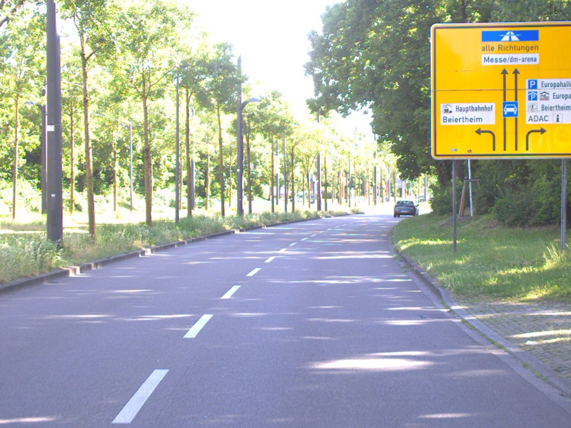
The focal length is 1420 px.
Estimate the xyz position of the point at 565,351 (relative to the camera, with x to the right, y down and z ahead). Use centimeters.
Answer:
(280, 136, 1417)

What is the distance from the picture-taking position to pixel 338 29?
217 ft

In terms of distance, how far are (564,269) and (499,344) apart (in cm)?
892

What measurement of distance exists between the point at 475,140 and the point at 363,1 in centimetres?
2712

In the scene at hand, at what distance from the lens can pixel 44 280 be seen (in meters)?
23.4

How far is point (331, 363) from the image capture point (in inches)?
520

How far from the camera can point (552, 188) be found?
41.5 meters

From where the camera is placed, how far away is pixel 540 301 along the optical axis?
20.5 meters

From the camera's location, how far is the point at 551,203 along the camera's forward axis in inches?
1623

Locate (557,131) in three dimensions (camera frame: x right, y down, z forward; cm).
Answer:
(596, -180, 3106)

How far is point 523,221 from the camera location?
41558 mm

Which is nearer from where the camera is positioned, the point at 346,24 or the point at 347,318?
the point at 347,318

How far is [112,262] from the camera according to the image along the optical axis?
3027cm

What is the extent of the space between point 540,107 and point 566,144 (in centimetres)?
100

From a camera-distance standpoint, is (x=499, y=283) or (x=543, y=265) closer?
(x=499, y=283)

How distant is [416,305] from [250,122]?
54.9m

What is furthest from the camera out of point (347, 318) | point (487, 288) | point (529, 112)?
point (529, 112)

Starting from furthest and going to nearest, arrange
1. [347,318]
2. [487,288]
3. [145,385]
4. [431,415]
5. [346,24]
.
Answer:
[346,24]
[487,288]
[347,318]
[145,385]
[431,415]

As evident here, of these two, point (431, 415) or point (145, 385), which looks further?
point (145, 385)

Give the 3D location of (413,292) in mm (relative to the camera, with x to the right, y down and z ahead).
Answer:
(2082, 1266, 23042)

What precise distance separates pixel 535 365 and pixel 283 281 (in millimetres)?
12614

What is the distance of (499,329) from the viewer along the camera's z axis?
55.1 feet

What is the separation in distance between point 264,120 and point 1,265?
5559 cm
